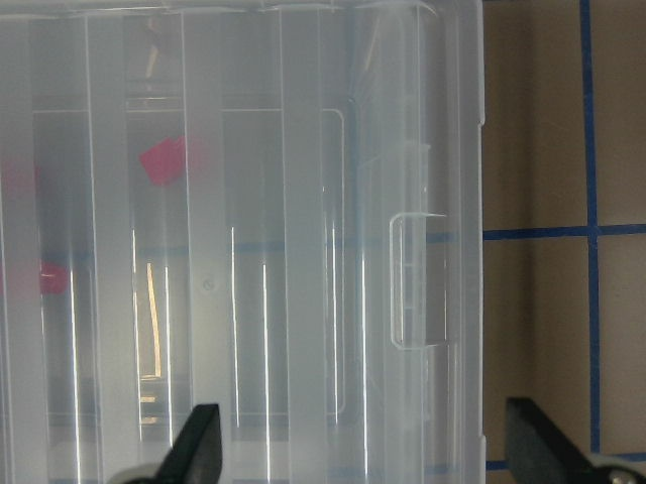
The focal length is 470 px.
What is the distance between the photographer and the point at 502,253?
0.48m

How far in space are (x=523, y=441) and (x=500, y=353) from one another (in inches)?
14.77

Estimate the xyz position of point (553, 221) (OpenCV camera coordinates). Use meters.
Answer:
(0.231, -0.021, 0.475)

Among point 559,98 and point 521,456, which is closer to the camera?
point 521,456

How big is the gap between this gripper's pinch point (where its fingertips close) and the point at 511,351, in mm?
372

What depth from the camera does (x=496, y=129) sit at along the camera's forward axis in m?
0.47

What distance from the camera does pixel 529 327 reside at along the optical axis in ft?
1.57

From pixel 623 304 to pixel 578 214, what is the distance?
10.4 centimetres

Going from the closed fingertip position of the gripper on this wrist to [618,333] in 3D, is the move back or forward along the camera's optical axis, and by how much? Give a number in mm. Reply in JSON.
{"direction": "forward", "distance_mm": 320}

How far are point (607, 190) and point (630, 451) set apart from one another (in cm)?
27.3

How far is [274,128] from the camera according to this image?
1.257ft

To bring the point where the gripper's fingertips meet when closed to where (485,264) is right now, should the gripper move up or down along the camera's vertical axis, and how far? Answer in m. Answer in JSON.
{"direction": "up", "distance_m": 0.035}

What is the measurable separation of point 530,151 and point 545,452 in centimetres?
41.1

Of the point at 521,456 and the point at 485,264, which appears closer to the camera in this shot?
the point at 521,456

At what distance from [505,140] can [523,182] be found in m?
0.05

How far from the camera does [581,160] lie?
0.47 metres

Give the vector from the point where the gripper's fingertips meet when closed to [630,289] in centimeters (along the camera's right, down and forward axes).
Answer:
(30.0, -0.9, 31.8)

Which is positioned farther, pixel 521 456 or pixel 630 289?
pixel 630 289

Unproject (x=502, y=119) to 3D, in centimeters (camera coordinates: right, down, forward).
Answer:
(17.8, -12.3, 47.1)

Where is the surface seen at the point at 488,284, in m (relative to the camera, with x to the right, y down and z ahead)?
(0.166, 0.044, 0.478)

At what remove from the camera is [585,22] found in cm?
46.7

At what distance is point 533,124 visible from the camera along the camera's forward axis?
47.1cm

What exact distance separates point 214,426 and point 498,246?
15.70 inches

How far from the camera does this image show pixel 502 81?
1.539 feet

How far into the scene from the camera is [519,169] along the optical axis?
0.47 metres
